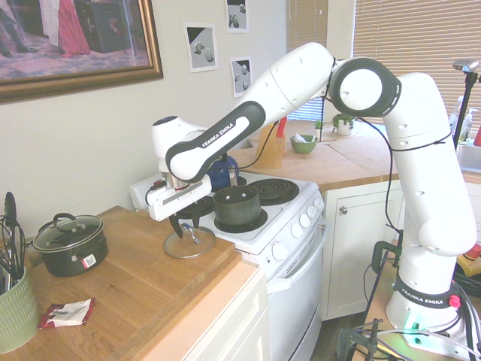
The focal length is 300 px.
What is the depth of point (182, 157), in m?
0.653
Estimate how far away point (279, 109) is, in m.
0.629
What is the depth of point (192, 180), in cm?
67.8
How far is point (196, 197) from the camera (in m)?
0.877
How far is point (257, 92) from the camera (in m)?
0.619
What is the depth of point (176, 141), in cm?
74.9
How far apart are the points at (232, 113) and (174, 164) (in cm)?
17.2
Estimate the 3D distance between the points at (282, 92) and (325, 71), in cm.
9.1
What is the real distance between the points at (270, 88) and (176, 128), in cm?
26.3
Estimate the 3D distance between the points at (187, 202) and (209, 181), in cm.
9.2
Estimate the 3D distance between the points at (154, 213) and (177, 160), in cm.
20.6
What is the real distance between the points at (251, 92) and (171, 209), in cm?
39.1
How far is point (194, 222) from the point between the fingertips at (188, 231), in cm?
3.2
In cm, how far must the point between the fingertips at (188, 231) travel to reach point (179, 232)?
4.5
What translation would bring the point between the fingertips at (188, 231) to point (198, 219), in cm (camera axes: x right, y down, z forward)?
3.0, -3.4, 0.2
